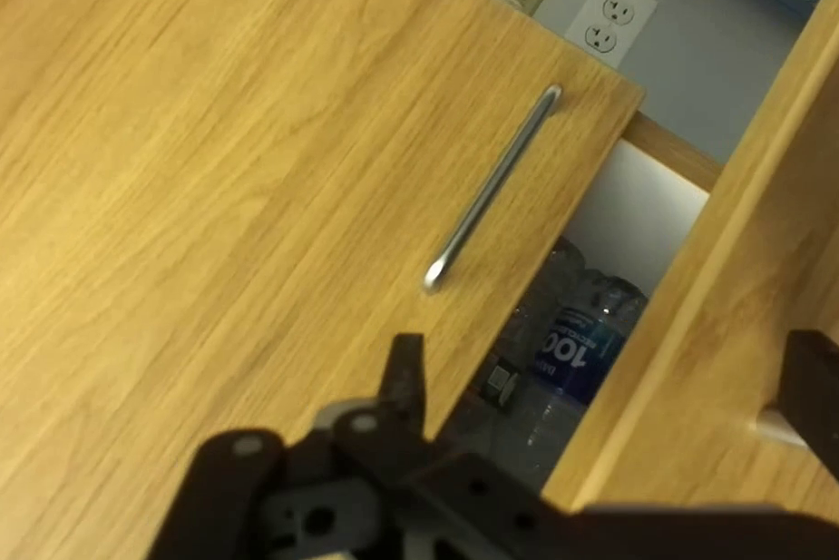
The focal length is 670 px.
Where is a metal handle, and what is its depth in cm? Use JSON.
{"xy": [542, 109], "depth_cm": 28.3}
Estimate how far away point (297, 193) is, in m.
0.297
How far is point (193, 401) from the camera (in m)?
0.277
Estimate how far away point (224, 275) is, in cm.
28.8
